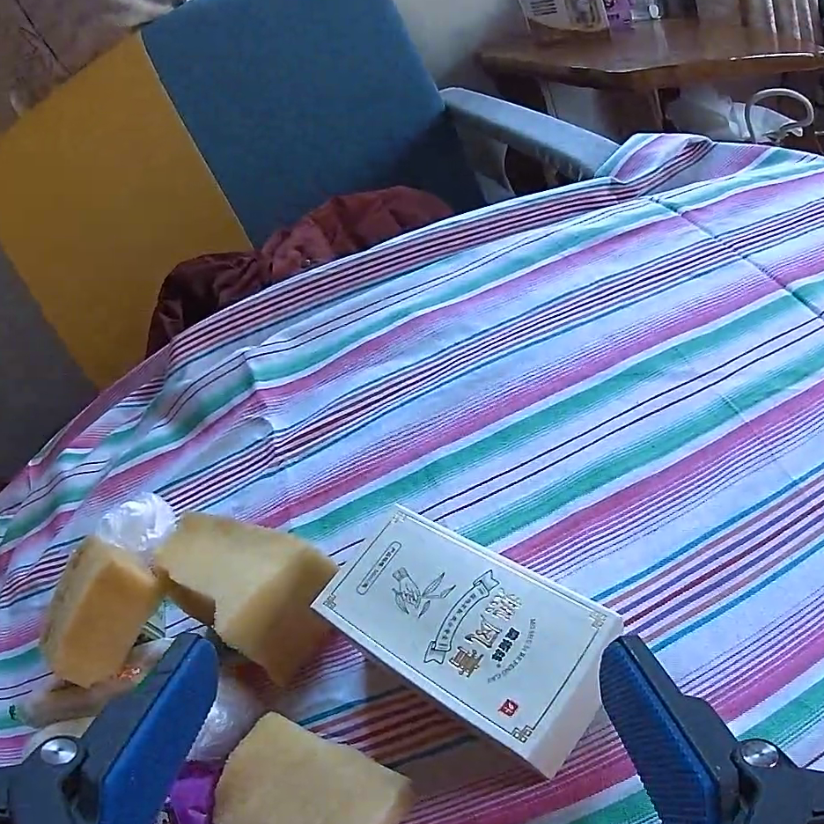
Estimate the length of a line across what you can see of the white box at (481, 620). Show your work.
Physical size ≈ 5.1 cm
Edge pixels: (429, 696), (519, 566)
Size in the image = √((519 − 429)² + (696 − 566)²) = 158 px
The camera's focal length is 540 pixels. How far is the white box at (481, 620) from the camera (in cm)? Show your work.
Distance from the camera = focal length × physical size ÷ size in the image = 540 × 5.1 ÷ 158 = 17.4 cm
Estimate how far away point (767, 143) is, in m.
0.58
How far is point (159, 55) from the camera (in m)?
0.57
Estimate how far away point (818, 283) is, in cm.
25.3
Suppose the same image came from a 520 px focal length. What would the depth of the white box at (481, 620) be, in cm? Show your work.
Distance from the camera = focal length × physical size ÷ size in the image = 520 × 5.1 ÷ 158 = 16.8 cm
